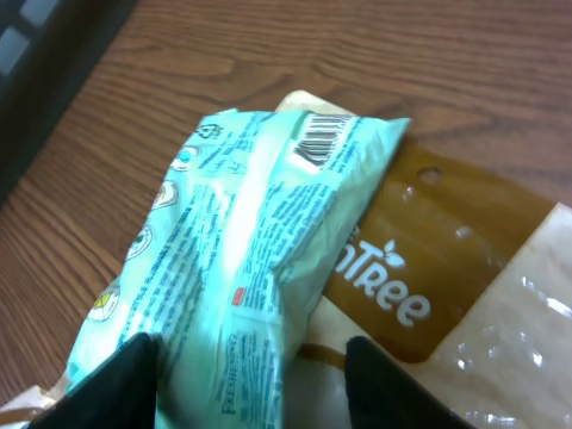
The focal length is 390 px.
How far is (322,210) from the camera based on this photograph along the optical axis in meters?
0.11

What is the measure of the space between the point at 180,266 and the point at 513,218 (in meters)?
0.10

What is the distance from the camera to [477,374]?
10.1 cm

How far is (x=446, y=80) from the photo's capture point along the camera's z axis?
15.1 cm

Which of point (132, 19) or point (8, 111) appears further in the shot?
point (132, 19)

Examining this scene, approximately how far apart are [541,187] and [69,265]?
221 millimetres

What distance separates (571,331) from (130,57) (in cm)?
27.8

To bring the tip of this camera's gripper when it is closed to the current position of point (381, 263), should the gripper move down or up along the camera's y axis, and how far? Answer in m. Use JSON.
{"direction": "up", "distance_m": 0.019}

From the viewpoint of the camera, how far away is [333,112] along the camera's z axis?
167mm

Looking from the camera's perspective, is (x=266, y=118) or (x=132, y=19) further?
(x=132, y=19)

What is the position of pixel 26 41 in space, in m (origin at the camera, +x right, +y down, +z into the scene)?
(-0.160, -0.107, 0.227)

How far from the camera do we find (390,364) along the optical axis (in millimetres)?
77

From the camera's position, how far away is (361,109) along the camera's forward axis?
163 mm

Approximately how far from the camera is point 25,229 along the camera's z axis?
0.24 metres

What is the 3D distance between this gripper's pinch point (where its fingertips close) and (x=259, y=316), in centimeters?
0.9

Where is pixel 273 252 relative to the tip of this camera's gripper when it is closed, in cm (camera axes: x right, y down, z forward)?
(0.3, -2.5, 0.7)

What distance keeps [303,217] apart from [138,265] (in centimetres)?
4.9

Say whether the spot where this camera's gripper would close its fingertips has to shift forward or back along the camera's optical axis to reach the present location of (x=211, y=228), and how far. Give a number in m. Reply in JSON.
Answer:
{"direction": "forward", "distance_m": 0.020}

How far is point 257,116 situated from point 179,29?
0.501ft

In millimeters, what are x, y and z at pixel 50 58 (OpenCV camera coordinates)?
(-157, -104, 245)

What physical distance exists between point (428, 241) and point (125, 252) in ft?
0.48

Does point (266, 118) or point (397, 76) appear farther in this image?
point (397, 76)

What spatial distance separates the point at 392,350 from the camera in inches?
4.26

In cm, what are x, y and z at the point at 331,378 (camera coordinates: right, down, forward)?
(1.3, 4.6, 11.0)

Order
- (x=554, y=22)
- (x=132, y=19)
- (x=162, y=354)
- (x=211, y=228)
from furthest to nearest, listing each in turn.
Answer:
(x=132, y=19) → (x=554, y=22) → (x=211, y=228) → (x=162, y=354)

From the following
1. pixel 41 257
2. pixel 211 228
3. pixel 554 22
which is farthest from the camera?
pixel 41 257

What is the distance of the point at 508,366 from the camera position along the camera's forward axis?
100 millimetres
